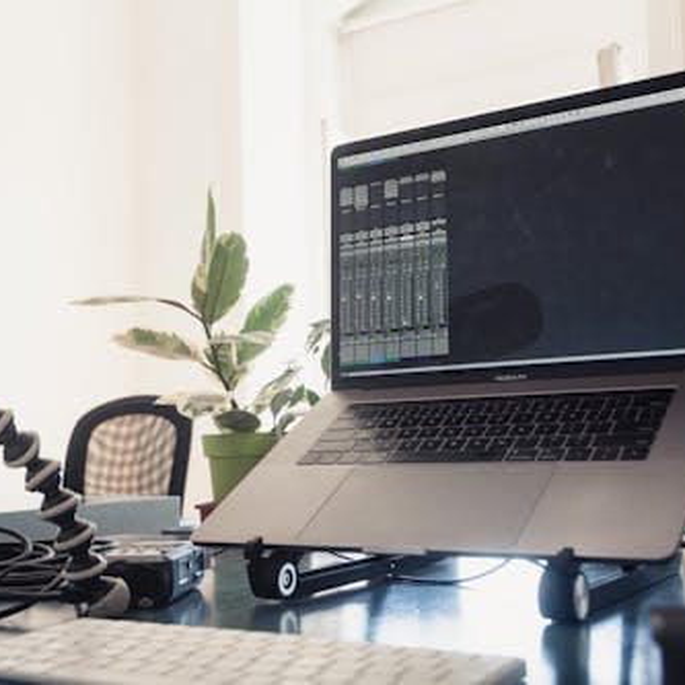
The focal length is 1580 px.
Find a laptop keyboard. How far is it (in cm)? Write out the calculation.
Position in the image: (496, 430)
Endpoints: (299, 459), (661, 422)
Span in pixels = sqrt((661 - 299)^2 + (459 - 422)^2) = 364 px
Real span ≈ 24.0 cm
Distance from the camera = focal length * real span / span in pixels = 1580 * 24.0 / 364 = 104.2 cm
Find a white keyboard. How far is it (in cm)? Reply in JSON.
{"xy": [212, 657], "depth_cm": 78.7}
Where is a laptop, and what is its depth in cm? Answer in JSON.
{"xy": [515, 336], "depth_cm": 111.1}
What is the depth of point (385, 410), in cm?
112.1
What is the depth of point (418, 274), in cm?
115.1
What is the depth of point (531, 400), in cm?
107.2
